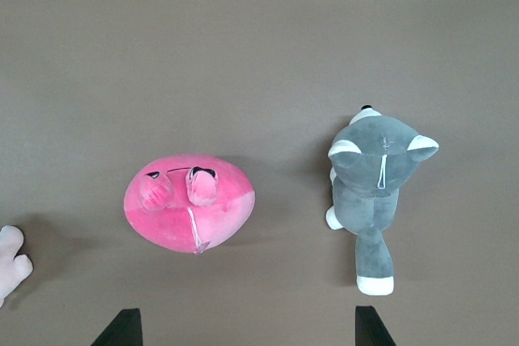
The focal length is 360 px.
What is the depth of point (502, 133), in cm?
61.0
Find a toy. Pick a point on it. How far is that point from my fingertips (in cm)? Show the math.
Where the fingertips would meet: pixel (249, 313), depth ≈ 16.4 cm
Toy: pixel (188, 201), depth ≈ 46.1 cm
Forward = object depth - fingertip depth = 46.1 - 16.4 = 29.7 cm
Right of the fingertips ≈ -9.6 cm
Down from the fingertips ≈ -3.5 cm
Total distance = √(forward² + right² + down²) = √(29.7² + (-9.6)² + (-3.5)²) = 31.4 cm
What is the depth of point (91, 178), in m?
0.62
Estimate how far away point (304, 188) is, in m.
0.62
